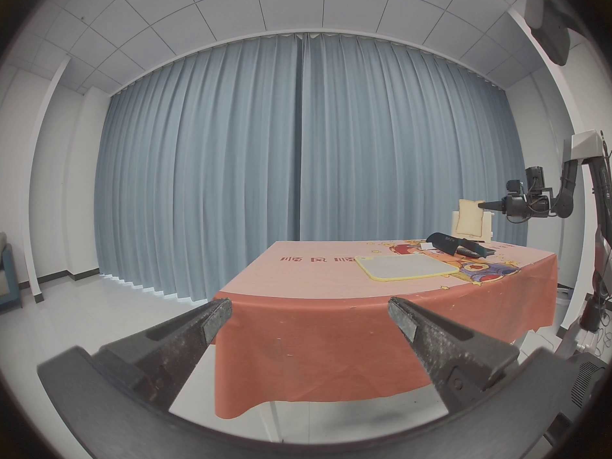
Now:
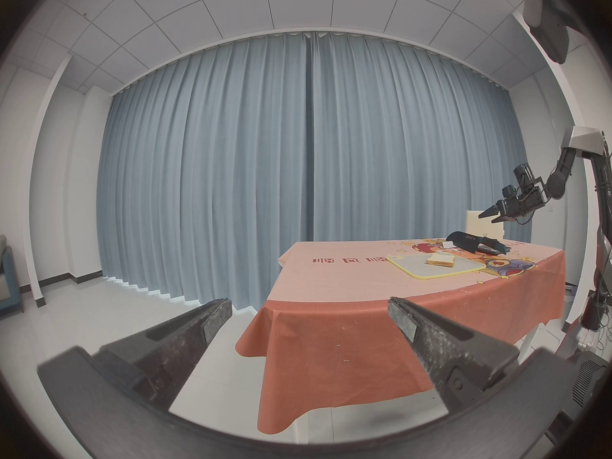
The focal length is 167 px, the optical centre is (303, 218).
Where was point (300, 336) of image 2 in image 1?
[243, 326]
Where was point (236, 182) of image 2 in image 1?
[226, 183]
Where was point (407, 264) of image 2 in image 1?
[374, 265]
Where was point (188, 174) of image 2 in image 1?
[181, 175]
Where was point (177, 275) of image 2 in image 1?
[170, 273]
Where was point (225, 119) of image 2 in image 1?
[217, 120]
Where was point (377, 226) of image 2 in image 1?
[364, 227]
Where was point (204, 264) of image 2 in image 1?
[195, 262]
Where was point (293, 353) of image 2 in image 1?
[238, 341]
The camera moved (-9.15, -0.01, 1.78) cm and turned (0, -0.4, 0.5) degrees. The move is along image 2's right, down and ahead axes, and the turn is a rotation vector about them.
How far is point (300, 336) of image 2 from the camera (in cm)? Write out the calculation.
Same point in image 1: (243, 326)
Lens distortion: too large to triangulate
Estimated depth ≈ 22.2 cm
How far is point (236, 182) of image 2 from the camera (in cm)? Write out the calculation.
Same point in image 1: (226, 183)
Lens distortion: small
With the camera's turn undone = (226, 183) rotated by (0, 0.4, -0.5) degrees = (227, 184)
Parallax in x = 227 − 236 = -9 px, too small to triangulate
Estimated depth ≈ 130.9 cm
